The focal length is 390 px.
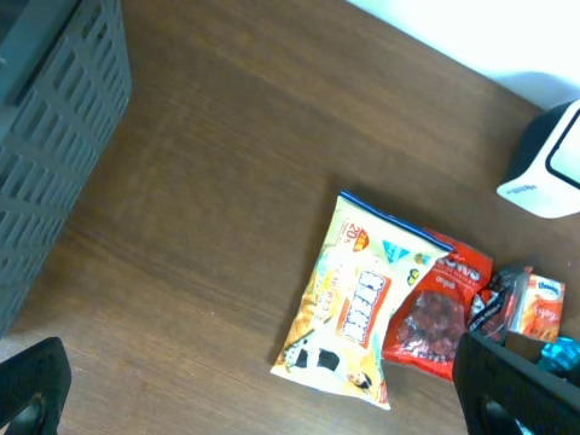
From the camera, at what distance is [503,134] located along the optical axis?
0.537 m

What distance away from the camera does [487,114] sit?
53.6 cm

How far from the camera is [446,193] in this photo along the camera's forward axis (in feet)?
1.685

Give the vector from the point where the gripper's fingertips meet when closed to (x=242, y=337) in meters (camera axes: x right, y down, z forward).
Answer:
(-0.048, 0.104, 0.352)

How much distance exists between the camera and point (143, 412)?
1.375 ft

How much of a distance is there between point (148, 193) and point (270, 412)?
0.287m

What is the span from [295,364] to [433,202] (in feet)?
0.863

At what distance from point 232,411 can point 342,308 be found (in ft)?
0.559

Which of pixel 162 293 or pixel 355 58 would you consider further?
pixel 355 58

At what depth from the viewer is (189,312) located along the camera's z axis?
439mm

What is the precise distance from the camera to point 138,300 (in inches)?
16.89

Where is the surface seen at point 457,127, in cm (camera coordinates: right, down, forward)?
(21.7, -11.7, 52.6)

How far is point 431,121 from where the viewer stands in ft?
1.705

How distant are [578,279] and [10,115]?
2.113 feet

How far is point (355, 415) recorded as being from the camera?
464mm

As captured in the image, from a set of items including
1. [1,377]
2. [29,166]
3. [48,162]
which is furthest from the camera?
[48,162]

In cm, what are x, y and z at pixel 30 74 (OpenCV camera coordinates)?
(-14.1, -7.8, 20.4)

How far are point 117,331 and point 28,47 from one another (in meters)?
0.316

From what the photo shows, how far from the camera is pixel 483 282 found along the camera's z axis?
487mm

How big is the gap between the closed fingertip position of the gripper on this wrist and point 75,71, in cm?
25.0

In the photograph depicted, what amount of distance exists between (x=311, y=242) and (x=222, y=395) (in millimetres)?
202

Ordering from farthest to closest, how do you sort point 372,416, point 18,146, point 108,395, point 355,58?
point 355,58, point 372,416, point 108,395, point 18,146

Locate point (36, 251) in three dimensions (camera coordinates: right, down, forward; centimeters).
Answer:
(-24.5, 3.3, 36.2)

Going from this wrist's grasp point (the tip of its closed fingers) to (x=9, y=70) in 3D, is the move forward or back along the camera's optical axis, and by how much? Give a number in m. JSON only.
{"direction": "forward", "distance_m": 0.099}

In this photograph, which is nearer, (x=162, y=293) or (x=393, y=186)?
(x=162, y=293)

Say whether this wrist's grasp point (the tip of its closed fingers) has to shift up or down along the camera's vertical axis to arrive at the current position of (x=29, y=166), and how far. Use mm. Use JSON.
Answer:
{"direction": "up", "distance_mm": 69}

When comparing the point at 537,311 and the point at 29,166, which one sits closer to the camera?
the point at 29,166
